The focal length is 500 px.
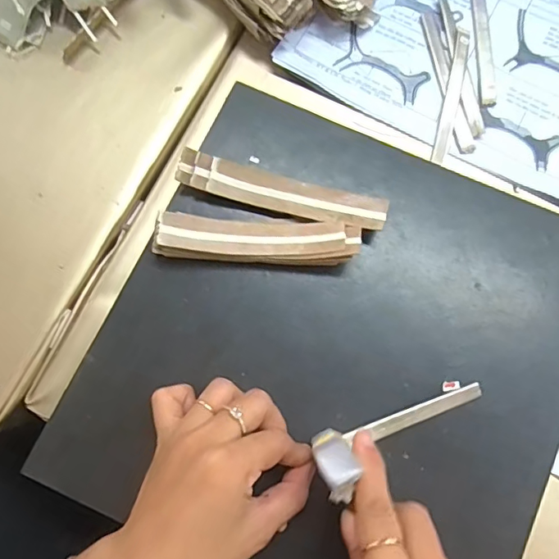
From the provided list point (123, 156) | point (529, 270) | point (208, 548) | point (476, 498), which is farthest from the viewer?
point (123, 156)

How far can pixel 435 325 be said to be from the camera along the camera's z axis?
335 mm

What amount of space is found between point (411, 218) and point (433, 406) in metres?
0.127

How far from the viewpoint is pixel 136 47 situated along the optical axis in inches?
15.65

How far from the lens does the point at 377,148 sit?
0.361 meters

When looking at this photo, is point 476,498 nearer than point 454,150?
Yes

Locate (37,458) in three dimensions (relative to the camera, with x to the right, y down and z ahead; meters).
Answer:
(-0.152, 0.112, 0.315)

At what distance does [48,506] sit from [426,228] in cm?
40.9

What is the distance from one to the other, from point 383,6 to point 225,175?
0.204 m

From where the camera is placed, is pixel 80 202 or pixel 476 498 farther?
pixel 80 202

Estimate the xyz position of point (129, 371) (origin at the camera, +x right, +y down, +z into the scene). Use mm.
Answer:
(-98, 60, 327)

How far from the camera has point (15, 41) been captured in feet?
1.266

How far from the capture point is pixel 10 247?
0.360 m

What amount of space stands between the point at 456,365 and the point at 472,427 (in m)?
0.040

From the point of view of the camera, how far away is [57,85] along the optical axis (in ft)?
1.277

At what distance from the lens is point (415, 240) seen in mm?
346

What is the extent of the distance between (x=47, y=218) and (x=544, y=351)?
0.358m

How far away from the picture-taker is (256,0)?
36.8cm

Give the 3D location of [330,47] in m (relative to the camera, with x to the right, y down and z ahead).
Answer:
(0.041, -0.184, 0.400)

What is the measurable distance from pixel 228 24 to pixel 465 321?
29.3 centimetres

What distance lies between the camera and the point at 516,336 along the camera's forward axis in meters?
0.335

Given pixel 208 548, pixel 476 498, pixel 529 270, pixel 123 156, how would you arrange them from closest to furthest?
1. pixel 208 548
2. pixel 476 498
3. pixel 529 270
4. pixel 123 156
